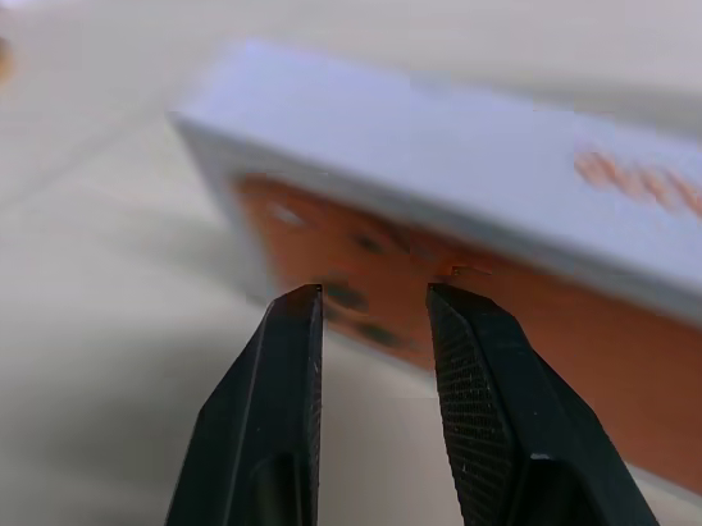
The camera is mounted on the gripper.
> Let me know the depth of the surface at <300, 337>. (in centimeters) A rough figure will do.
approximately 7 centimetres
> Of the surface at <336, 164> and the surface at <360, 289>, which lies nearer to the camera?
the surface at <336, 164>
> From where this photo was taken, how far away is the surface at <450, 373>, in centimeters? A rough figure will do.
approximately 8 centimetres
